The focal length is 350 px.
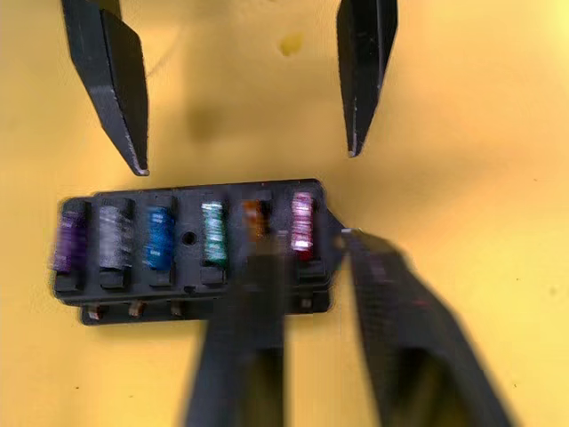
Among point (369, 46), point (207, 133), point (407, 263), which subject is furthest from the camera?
point (207, 133)

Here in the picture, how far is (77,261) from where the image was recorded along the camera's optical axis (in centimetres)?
10.6

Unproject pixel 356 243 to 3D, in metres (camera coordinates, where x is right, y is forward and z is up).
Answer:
(0.020, 0.093, -0.008)

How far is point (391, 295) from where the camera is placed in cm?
6.9

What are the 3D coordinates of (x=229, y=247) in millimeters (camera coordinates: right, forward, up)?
(-17, 110, -11)

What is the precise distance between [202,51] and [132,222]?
0.310ft

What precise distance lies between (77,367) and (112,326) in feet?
0.056

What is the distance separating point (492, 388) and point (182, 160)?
126 mm

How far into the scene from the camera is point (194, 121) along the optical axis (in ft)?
0.488

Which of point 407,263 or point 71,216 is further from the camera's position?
point 71,216

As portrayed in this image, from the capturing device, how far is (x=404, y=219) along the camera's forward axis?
0.438 feet

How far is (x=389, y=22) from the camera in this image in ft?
0.337

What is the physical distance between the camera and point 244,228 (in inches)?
4.42

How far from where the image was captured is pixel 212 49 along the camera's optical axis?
0.163 m

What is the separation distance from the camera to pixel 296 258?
0.351 ft

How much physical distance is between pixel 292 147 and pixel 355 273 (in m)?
0.074

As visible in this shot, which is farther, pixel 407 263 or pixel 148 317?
pixel 148 317

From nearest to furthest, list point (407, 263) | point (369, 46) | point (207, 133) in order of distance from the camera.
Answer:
1. point (407, 263)
2. point (369, 46)
3. point (207, 133)

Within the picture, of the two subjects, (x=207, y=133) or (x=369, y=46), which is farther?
(x=207, y=133)

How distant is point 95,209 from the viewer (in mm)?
111

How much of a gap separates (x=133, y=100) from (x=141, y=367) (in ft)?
0.307

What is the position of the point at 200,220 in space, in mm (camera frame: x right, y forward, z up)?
(-26, 111, -2)
